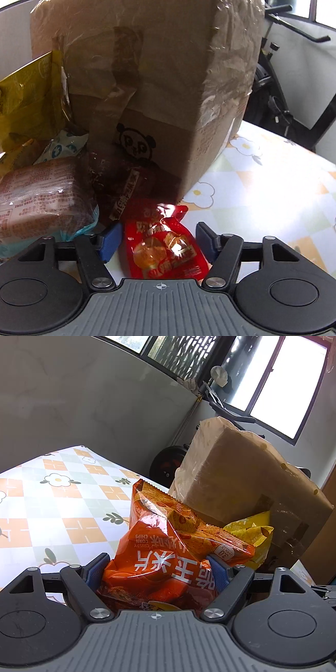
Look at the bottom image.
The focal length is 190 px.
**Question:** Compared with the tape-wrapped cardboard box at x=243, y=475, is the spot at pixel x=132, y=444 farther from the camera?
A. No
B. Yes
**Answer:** B

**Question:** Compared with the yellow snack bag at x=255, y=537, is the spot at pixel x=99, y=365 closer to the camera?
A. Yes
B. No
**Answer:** B

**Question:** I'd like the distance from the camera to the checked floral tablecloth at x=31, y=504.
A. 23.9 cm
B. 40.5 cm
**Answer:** A

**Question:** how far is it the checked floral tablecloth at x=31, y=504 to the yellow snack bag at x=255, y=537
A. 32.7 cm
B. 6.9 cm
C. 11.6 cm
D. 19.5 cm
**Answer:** A

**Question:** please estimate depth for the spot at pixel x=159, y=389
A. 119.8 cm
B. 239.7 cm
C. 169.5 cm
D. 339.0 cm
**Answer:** A

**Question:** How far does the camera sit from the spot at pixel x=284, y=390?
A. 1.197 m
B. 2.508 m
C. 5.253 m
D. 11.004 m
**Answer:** A

